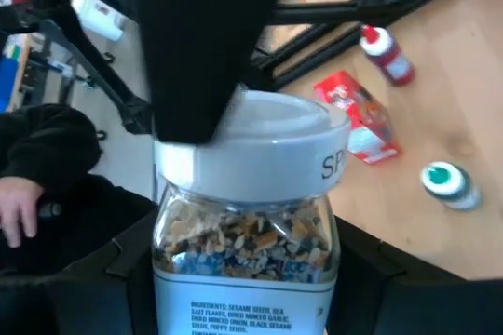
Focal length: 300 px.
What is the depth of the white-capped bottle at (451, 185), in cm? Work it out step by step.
Real size ≈ 3.2 cm
Edge pixels: (442, 200), (462, 169)
Size in pixels = √((462 − 442)² + (200 − 169)²) = 37 px
Depth = focal length × real size ÷ size in pixels = 300 × 3.2 ÷ 37 = 25.9 cm
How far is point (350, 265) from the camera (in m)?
0.070
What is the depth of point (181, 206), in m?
0.065
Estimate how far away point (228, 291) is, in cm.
6.3
